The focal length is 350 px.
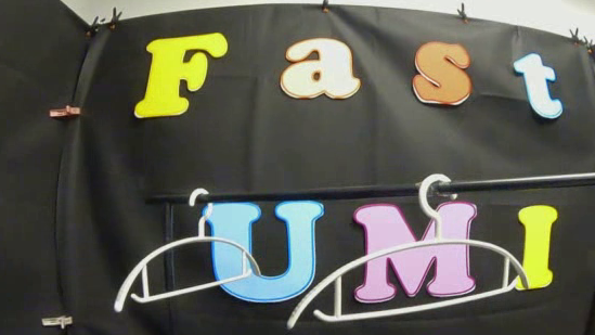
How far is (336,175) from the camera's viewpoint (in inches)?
37.25

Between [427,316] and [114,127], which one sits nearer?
[427,316]

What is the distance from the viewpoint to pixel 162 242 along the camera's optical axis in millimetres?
913

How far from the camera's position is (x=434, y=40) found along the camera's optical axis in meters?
1.039

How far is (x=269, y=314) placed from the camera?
0.866 meters

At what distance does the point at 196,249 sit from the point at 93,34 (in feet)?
3.345

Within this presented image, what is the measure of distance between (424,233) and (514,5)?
3.717 feet

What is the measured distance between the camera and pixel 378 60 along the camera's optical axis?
1.029m

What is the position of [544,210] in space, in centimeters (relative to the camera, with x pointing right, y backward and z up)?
(75.5, -85.8, -14.5)

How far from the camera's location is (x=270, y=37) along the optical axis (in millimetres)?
1060

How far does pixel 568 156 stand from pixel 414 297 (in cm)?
72.7

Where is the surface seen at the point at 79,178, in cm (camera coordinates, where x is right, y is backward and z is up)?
(-69.9, -94.8, -2.9)

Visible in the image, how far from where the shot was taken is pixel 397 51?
1.036m

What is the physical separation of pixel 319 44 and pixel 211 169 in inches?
21.73

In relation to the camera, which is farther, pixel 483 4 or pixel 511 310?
pixel 483 4

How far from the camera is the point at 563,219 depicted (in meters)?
0.851

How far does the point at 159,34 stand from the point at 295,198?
0.951 metres

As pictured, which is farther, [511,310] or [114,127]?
[114,127]

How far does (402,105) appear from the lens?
3.232 feet

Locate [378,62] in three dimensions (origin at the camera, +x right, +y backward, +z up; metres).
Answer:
(0.249, -1.026, 0.380)

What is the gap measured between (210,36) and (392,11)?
634 mm
